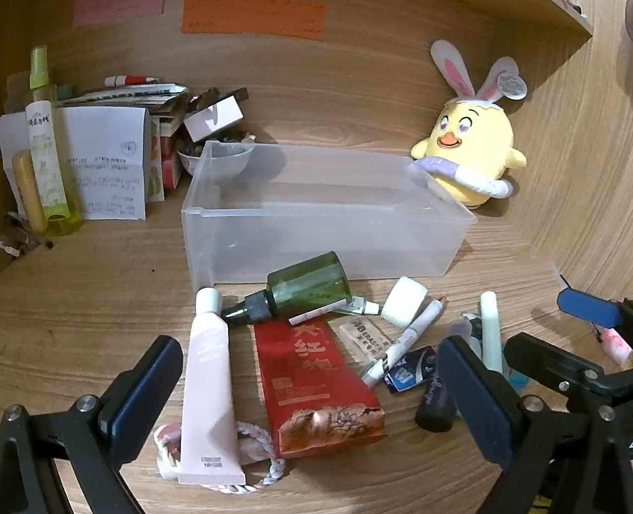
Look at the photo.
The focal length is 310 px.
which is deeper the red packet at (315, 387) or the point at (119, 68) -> The point at (119, 68)
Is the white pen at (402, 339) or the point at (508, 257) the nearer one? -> The white pen at (402, 339)
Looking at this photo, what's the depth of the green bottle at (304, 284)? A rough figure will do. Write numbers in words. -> Twenty-one centimetres
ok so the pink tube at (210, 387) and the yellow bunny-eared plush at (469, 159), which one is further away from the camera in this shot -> The yellow bunny-eared plush
